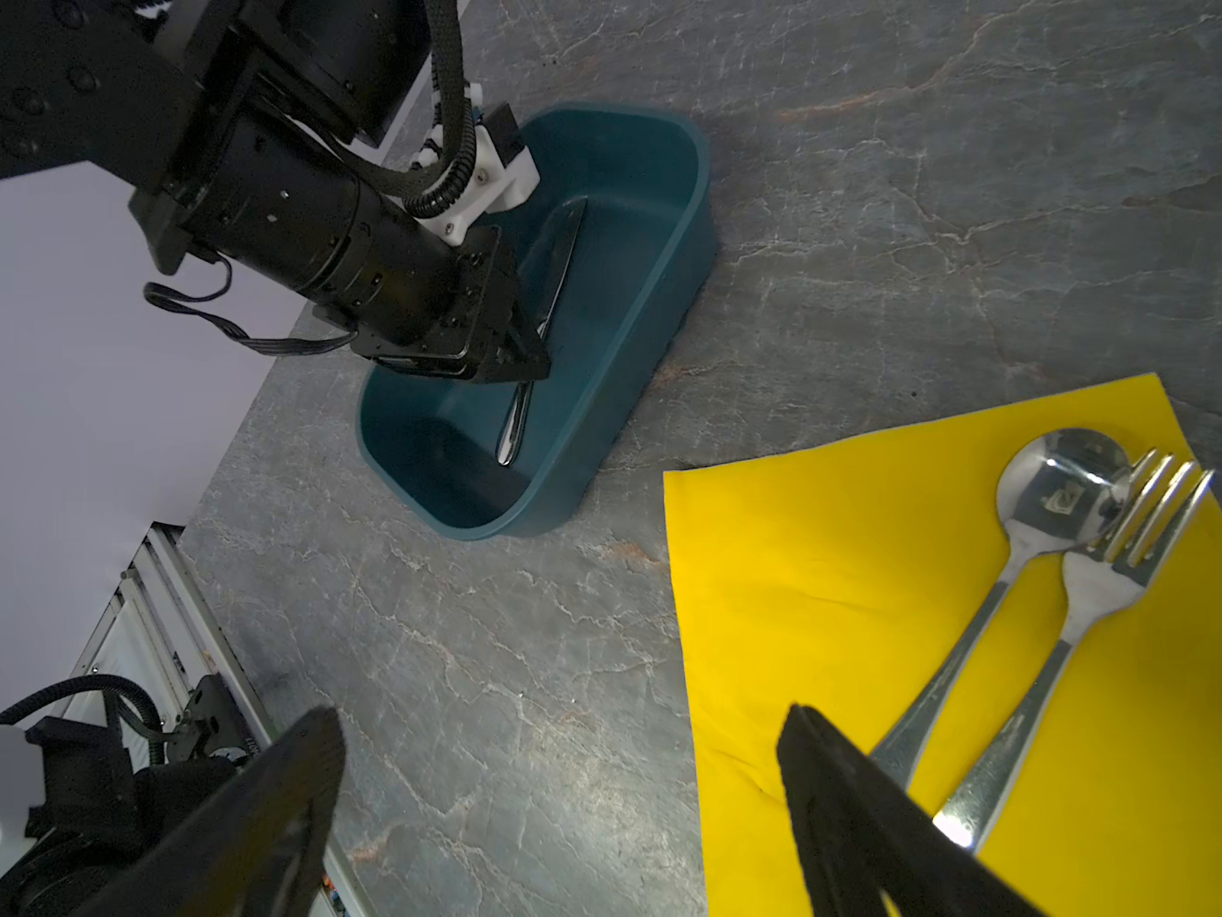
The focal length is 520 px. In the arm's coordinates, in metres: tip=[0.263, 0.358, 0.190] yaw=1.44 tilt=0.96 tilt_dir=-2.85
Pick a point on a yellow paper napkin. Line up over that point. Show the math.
Yellow paper napkin: pixel (834, 549)
Going straight down, the gripper lands at: (746, 690)
Gap right in the image ≈ 0.046 m
Gap up in the image ≈ 0.055 m
Image right, in the arm's axes = (cos(yaw), sin(yaw)) = (cos(1.44), sin(1.44)) = (0.130, 0.991)
Image up, in the arm's axes = (-sin(yaw), cos(yaw)) = (-0.991, 0.130)
Move = gap right · image right + gap up · image up = 0.046 · (0.130, 0.991) + 0.055 · (-0.991, 0.130) = (-0.049, 0.053) m
Target = tip + move = (0.263, 0.358) + (-0.049, 0.053) = (0.214, 0.411) m
Distance to move = √((-0.049)² + 0.053²) = 0.072 m
Lined up to begin with (within 0.02 m)? 0.072 ≥ 0.02, so no
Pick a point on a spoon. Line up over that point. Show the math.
Spoon: pixel (1068, 479)
Going straight down, the gripper lands at: (746, 690)
Gap right in the image ≈ 0.126 m
Gap up in the image ≈ 0.069 m
Image right, in the arm's axes = (cos(yaw), sin(yaw)) = (cos(1.44), sin(1.44)) = (0.130, 0.991)
Image up, in the arm's axes = (-sin(yaw), cos(yaw)) = (-0.991, 0.130)
Move = gap right · image right + gap up · image up = 0.126 · (0.130, 0.991) + 0.069 · (-0.991, 0.130) = (-0.052, 0.134) m
Target = tip + move = (0.263, 0.358) + (-0.052, 0.134) = (0.211, 0.492) m
Distance to move = √((-0.052)² + 0.134²) = 0.144 m
Lined up to begin with (within 0.02 m)? 0.144 ≥ 0.02, so no
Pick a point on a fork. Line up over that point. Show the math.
Fork: pixel (1109, 581)
Going straight down, the gripper lands at: (746, 690)
Gap right in the image ≈ 0.132 m
Gap up in the image ≈ 0.036 m
Image right, in the arm's axes = (cos(yaw), sin(yaw)) = (cos(1.44), sin(1.44)) = (0.130, 0.991)
Image up, in the arm's axes = (-sin(yaw), cos(yaw)) = (-0.991, 0.130)
Move = gap right · image right + gap up · image up = 0.132 · (0.130, 0.991) + 0.036 · (-0.991, 0.130) = (-0.019, 0.135) m
Target = tip + move = (0.263, 0.358) + (-0.019, 0.135) = (0.244, 0.493) m
Distance to move = √((-0.019)² + 0.135²) = 0.136 m
Lined up to begin with (within 0.02 m)? 0.136 ≥ 0.02, so no
